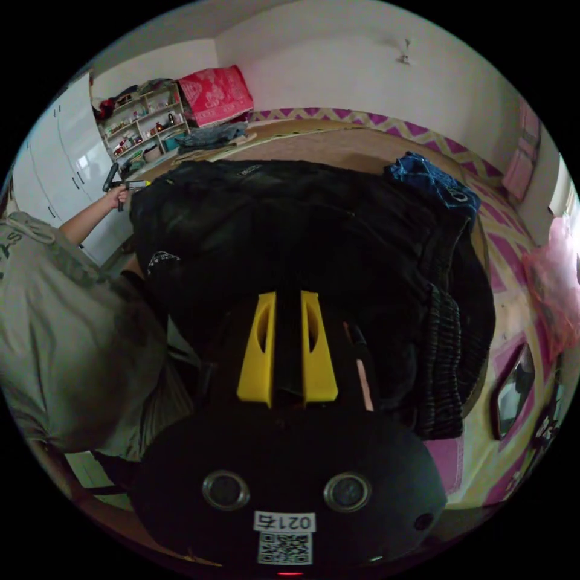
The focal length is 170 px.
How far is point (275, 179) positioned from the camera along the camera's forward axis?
0.387 m

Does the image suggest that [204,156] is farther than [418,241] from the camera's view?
Yes

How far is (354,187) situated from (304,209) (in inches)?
7.32

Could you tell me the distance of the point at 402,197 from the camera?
306 millimetres

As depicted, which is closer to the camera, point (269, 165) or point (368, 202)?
point (368, 202)

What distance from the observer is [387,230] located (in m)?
0.236

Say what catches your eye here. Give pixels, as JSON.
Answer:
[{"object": "blue garment", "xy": [431, 177]}, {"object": "black pants", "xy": [272, 229]}]

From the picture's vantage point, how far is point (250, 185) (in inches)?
15.35

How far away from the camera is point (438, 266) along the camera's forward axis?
0.644 feet

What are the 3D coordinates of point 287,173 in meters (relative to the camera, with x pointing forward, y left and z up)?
(0.408, 0.014, 0.334)

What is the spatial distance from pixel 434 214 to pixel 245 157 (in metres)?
0.721

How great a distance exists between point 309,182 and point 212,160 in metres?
0.599

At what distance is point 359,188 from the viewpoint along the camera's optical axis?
12.93 inches

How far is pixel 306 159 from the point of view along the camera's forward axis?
19.99 inches

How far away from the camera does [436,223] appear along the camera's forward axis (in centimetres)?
25.1

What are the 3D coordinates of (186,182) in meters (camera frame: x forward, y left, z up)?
(0.445, 0.359, 0.376)

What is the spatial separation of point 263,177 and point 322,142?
22.58 inches

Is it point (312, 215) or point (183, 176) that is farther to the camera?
point (183, 176)
